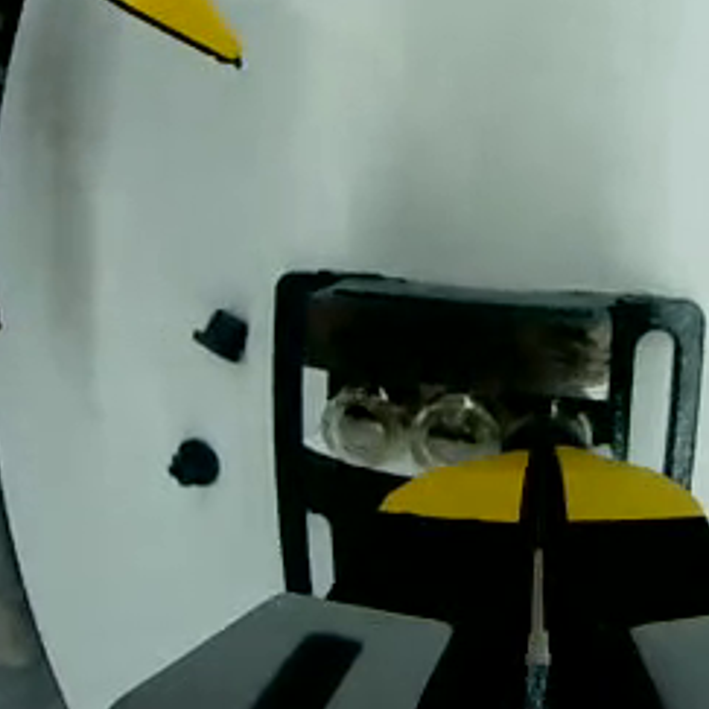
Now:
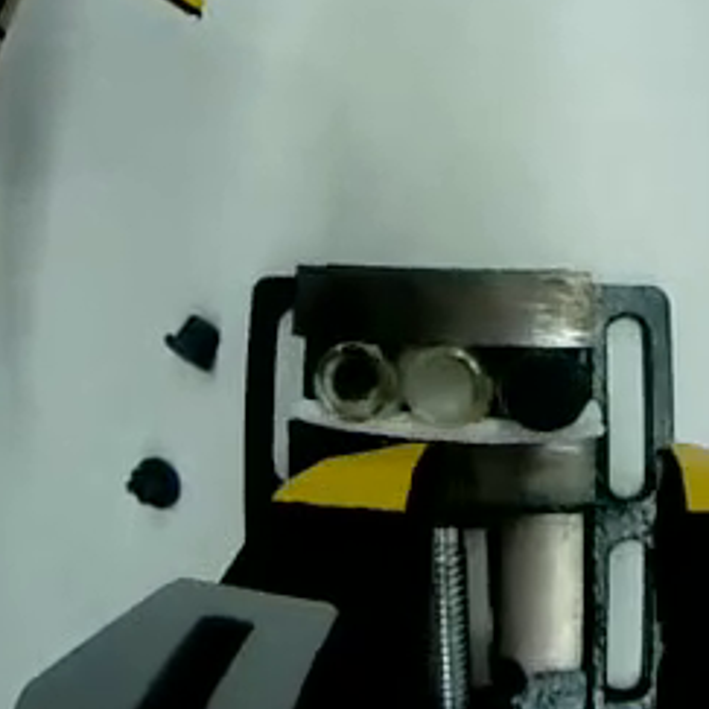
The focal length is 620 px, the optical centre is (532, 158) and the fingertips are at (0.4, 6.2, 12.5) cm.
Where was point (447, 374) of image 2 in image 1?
[456, 420]
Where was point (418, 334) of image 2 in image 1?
[432, 379]
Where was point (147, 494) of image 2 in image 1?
[189, 477]
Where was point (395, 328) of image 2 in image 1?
[409, 372]
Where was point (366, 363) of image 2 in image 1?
[374, 409]
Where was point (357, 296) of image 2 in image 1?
[376, 334]
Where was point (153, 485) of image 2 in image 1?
[193, 470]
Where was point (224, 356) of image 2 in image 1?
[252, 348]
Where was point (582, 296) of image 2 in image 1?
[598, 346]
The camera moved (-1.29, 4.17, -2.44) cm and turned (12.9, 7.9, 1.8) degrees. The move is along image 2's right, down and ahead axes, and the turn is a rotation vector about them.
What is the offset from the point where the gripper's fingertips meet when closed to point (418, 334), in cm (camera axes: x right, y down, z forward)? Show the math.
In image 1: (432, 379)
Lens distortion: small
With the camera's turn undone = (432, 379) rotated by (-12.9, -7.9, -1.8) degrees = (334, 570)
Parallax in y = 570 - 334 = 236 px
Pixels from centre = 570 - 158 = 412 px
Depth = (focal length * move down - pixels from centre * move ahead) / parallax = (620 * 4.17 - 412 * (-2.44)) / 236 = (2585.4 - (-1005.28)) / 236 = 3590.68 / 236 = 15.2 cm
Right of the camera ≈ -2.9 cm
Down from the camera ≈ 4.5 cm
Offset = (right, down, depth) - fingertips = (-2.9, 4.5, 15.2) - (0.4, 6.2, 12.5) = (-3.3, -1.7, 2.7) cm
If I closed now, would that point be between the fingertips? no
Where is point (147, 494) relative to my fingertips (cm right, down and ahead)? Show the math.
In image 1: (189, 477)
Lens distortion: large, but it has little effect on this depth
With the camera's turn undone = (189, 477) rotated by (-12.9, -7.9, -1.8) degrees = (7, 746)
Parallax in y = 746 - 494 = 252 px
Pixels from centre = 746 - 158 = 588 px
Depth = (focal length * move down - pixels from centre * move ahead) / parallax = (620 * 4.17 - 588 * (-2.44)) / 252 = (2585.4 - (-1434.72)) / 252 = 4020.12 / 252 = 16.0 cm
Right of the camera ≈ -13.3 cm
Down from the camera ≈ 11.6 cm
Offset = (right, down, depth) - fingertips = (-13.3, 11.6, 16.0) - (0.4, 6.2, 12.5) = (-13.7, 5.4, 3.5) cm
If I closed now, would that point be between the fingertips? no
